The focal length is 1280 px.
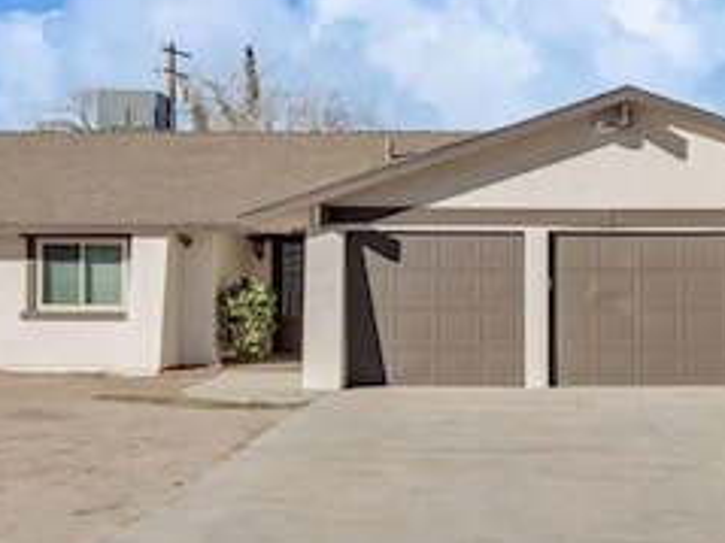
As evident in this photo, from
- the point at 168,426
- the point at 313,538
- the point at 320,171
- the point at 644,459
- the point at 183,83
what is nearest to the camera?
the point at 313,538

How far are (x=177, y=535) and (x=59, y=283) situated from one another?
13607 mm

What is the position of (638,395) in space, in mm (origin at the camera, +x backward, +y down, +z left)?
(-16801, 1631, -3634)

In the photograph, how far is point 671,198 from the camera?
17.9 metres

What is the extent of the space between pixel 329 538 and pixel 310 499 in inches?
54.2

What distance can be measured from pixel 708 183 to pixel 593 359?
2968 millimetres

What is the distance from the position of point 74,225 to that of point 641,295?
908 cm

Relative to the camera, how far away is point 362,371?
18.1m

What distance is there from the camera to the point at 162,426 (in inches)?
552

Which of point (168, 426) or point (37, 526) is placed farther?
point (168, 426)

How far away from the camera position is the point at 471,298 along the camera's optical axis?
18085mm

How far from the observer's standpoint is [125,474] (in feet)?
35.7

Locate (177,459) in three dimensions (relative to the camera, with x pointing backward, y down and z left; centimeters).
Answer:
(-1163, 168, 165)

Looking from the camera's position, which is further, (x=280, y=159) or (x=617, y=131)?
(x=280, y=159)

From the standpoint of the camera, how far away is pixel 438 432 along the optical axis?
13.3 m

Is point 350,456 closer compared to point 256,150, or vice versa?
point 350,456

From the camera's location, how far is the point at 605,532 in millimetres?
8393

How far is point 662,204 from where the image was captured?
58.7 ft

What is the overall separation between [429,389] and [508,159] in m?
3.44

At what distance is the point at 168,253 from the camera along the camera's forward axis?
2097 cm

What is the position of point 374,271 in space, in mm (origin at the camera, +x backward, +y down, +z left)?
(-18147, -6, -177)

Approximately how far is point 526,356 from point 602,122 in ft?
11.4

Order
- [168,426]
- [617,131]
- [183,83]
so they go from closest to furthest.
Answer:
[168,426]
[617,131]
[183,83]
